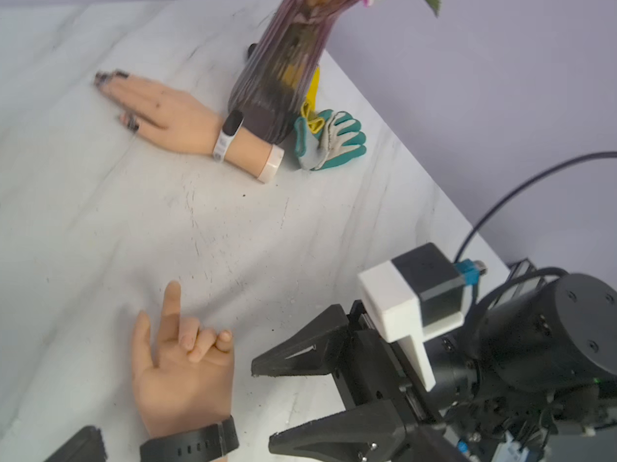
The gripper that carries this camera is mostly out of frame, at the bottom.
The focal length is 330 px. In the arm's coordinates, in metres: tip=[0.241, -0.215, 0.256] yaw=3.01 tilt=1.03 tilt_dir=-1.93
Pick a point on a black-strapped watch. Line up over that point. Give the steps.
Black-strapped watch: pixel (172, 453)
Going straight down, the gripper lands at: (178, 455)
Offset right in the picture ≈ -0.004 m
Offset up in the picture ≈ 0.000 m
Picture right, in the arm's axes = (cos(yaw), sin(yaw)) = (cos(3.01), sin(3.01)) = (-0.991, 0.131)
Picture up, in the arm's axes = (-sin(yaw), cos(yaw)) = (-0.131, -0.991)
Move = offset right × picture right + offset up × picture up = -0.004 × (-0.991, 0.131) + 0.000 × (-0.131, -0.991) = (0.004, -0.001) m
New position = tip + move = (0.241, -0.215) + (0.004, -0.001) = (0.245, -0.216) m
Length of the move = √(0.004² + (-0.001)²) = 0.004 m
Lined up to begin with (within 0.02 m)? 0.004 < 0.02, so yes
